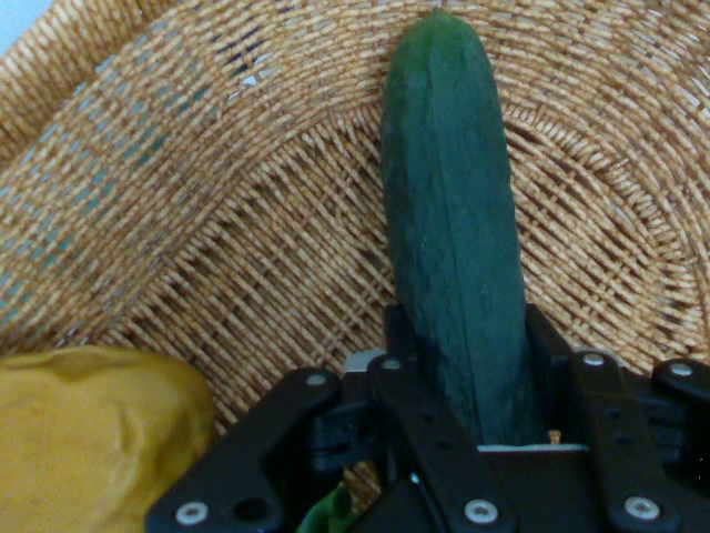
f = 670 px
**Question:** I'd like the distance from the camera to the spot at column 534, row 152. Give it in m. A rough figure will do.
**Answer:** Approximately 0.23 m

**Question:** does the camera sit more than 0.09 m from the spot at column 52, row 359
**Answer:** Yes

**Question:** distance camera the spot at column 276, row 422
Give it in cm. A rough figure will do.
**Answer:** Approximately 13 cm

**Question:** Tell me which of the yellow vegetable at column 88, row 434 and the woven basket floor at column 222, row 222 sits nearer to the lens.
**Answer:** The yellow vegetable

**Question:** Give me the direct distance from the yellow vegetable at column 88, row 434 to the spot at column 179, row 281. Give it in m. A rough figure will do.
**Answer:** Approximately 0.07 m

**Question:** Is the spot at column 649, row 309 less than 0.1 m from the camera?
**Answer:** No

